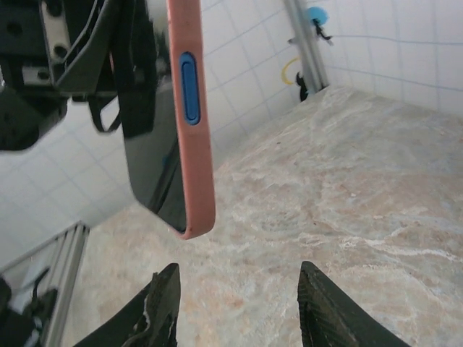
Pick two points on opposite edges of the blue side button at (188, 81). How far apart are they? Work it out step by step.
Physical size ≈ 2.2 cm
Edges: (186, 52), (193, 124)
Size in pixels = √((193 - 186)² + (124 - 52)²) = 72 px
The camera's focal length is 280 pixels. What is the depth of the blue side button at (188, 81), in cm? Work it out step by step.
Distance from the camera = focal length · physical size / size in pixels = 280 · 2.2 / 72 = 8.6 cm
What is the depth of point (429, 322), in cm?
25.2
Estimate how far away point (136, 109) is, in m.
0.120
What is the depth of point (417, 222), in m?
0.329
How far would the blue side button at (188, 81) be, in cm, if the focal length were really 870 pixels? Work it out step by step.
Distance from the camera = focal length · physical size / size in pixels = 870 · 2.2 / 72 = 26.6 cm
